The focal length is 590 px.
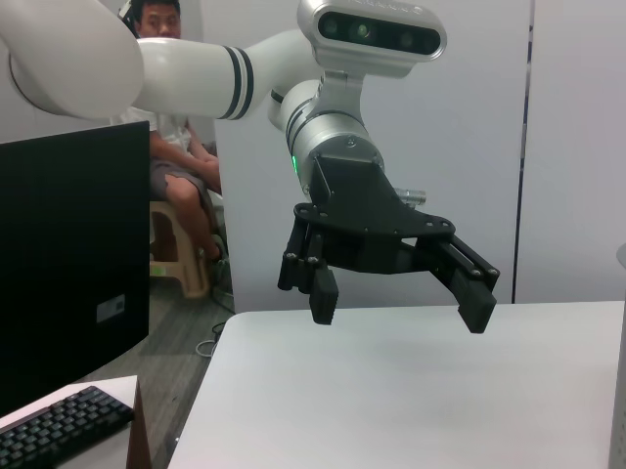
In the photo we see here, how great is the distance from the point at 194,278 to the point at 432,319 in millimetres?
1987

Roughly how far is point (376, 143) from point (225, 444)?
1.345ft

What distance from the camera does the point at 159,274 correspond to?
2.610 meters

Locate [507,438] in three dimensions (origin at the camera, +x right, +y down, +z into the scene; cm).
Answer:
(16.6, 17.7, 52.7)

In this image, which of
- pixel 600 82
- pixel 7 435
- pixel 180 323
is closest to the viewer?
pixel 600 82

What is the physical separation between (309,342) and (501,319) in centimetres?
23.8

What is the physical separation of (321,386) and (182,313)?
197.8 cm

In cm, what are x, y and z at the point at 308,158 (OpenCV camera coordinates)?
(-0.7, -5.6, 42.0)

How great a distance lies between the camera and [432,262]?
36.4 centimetres

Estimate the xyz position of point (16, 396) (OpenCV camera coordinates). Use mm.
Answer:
(-396, 207, 783)

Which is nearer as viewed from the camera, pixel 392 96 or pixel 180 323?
pixel 392 96

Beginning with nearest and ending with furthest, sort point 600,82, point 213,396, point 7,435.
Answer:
point 213,396 → point 600,82 → point 7,435

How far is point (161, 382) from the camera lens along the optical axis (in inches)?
79.52

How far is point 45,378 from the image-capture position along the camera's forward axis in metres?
0.815

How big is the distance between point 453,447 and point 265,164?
16.53 inches

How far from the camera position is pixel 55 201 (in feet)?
2.400

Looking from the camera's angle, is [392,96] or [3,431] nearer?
[392,96]

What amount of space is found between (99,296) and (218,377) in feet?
0.971

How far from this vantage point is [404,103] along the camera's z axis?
73.5 centimetres

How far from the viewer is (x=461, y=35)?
0.698 metres

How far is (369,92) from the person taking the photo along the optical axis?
0.734 meters

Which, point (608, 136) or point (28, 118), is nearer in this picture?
point (608, 136)

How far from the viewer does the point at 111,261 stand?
2.781 feet
